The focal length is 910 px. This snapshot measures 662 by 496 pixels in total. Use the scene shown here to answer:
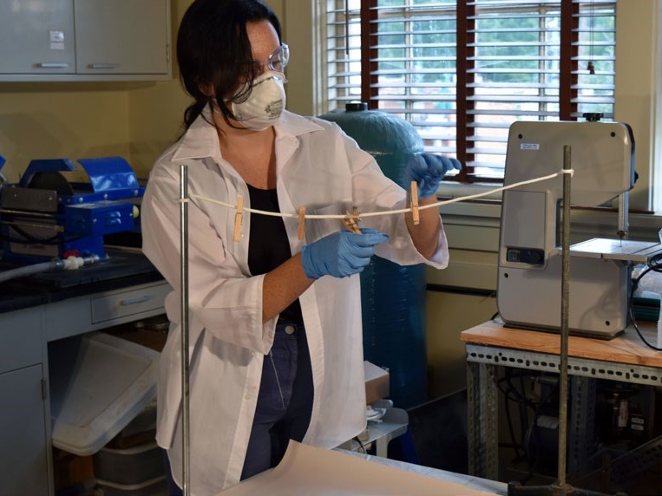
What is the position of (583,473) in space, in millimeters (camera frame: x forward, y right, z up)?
(2498, 698, -623)

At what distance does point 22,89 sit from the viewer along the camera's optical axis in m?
3.47

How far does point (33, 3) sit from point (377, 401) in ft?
5.85

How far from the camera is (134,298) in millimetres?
2914

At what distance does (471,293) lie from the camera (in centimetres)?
318

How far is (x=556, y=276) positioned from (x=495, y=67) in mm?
1064

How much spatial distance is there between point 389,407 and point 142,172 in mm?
1765

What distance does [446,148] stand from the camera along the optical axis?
3236mm

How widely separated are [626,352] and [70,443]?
1.60 meters

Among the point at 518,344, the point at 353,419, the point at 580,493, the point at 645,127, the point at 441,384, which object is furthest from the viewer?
the point at 441,384

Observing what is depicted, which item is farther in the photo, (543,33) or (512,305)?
(543,33)

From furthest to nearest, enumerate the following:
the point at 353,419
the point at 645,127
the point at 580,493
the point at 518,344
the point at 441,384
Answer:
1. the point at 441,384
2. the point at 645,127
3. the point at 518,344
4. the point at 353,419
5. the point at 580,493

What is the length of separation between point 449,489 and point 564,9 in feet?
6.14

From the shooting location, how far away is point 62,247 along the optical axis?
9.32ft

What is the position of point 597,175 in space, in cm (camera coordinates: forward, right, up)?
(217, 64, 17)

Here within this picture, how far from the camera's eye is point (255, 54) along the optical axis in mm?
1622

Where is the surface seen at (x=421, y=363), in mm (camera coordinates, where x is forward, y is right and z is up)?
(3106, 310, -397)

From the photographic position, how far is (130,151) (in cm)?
394

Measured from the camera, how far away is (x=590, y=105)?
2887 mm

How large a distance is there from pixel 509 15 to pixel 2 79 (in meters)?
1.72

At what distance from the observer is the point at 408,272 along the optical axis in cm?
300

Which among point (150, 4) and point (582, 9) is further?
point (150, 4)

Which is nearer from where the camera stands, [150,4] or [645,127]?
[645,127]
